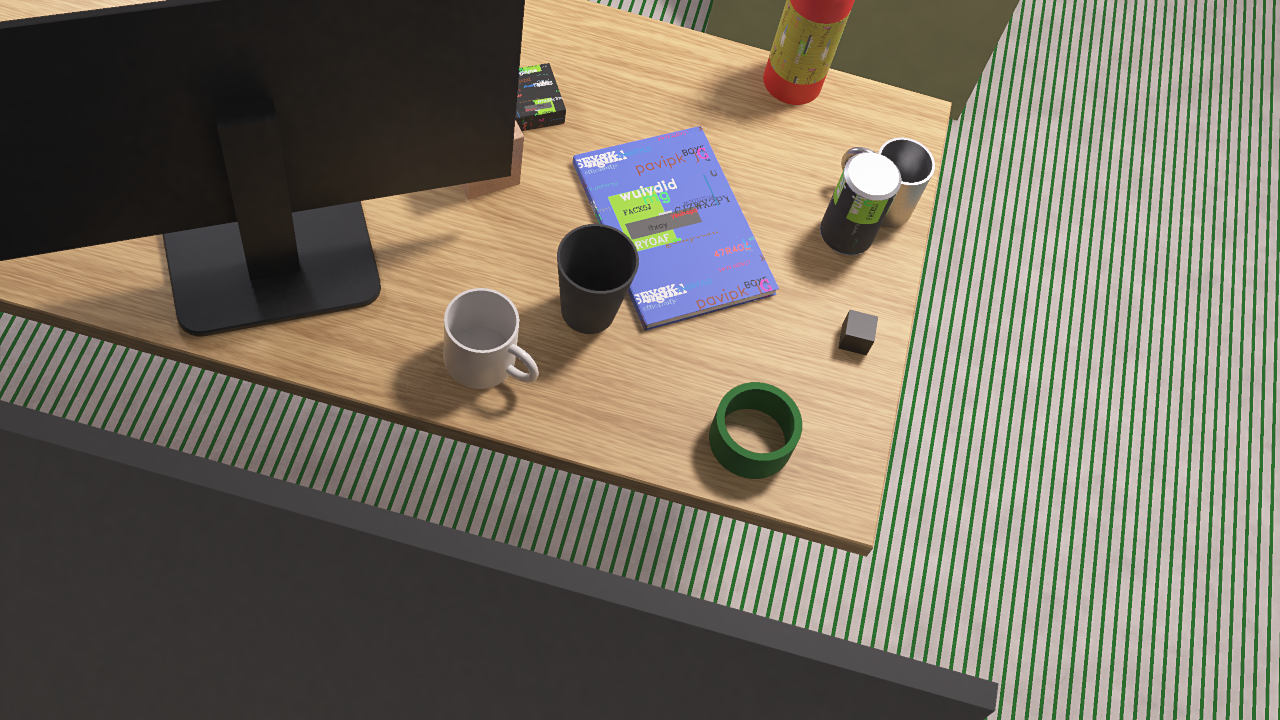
1. Which of the cup located at 595,270 and the monitor located at 249,137 is the camera farther from?
the cup
2. Distance from camera to point 1038,584: does it exceed 5 m?
no
3. How far are the monitor located at 249,137 and the cup located at 595,270 from each other? Round it.
0.4 m
4. How far from the camera would you say the book located at 676,226 is? Round it.
1.7 m
